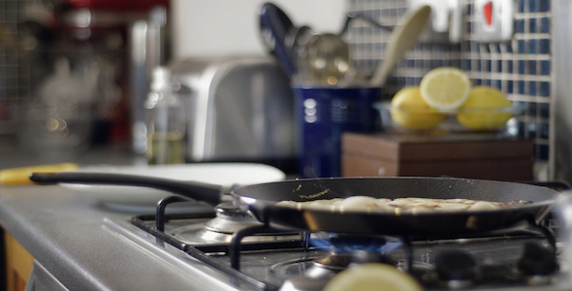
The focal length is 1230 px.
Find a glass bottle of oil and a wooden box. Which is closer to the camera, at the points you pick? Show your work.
Glass bottle of oil: at (165, 121), depth ~ 195.0 cm
Wooden box: at (436, 156), depth ~ 141.4 cm
Comparison: 141.4 < 195.0
Answer: wooden box
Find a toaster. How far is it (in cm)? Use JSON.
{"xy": [238, 111], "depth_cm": 181.3}
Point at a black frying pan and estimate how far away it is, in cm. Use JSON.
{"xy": [356, 187], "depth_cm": 118.0}
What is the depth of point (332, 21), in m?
1.980
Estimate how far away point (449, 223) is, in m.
0.999
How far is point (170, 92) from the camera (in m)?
1.923
